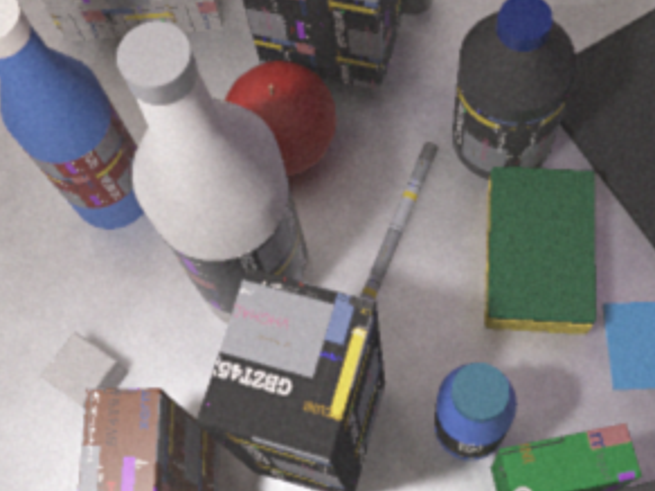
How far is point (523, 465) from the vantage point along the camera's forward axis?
0.56 meters

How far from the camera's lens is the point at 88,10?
2.391ft

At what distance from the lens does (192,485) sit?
0.57 metres

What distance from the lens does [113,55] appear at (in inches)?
30.00

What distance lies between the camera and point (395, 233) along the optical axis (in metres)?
0.69

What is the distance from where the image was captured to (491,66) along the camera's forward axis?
59.4cm

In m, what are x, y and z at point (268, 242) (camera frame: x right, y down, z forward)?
(-0.031, -0.002, 0.550)

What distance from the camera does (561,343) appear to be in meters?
0.67

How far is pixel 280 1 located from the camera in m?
0.66

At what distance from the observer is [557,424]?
25.59 inches
